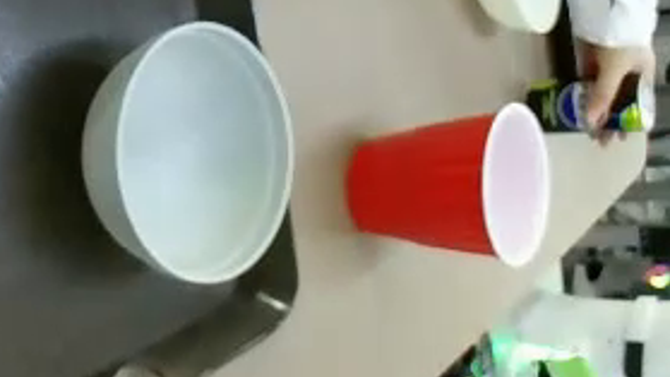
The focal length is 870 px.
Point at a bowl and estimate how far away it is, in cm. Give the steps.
Pixel: (190, 133)
Opposite edges: (187, 25), (187, 279)
Size in pixels = 279 − 25 = 254 px
Real size ≈ 11.8 cm
Depth = focal length × real size / size in pixels = 870 × 11.8 / 254 = 40.4 cm
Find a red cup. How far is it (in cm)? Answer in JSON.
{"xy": [462, 186], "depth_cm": 47.7}
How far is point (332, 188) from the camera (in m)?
0.551
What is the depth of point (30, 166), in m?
0.383
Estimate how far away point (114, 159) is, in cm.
36.1
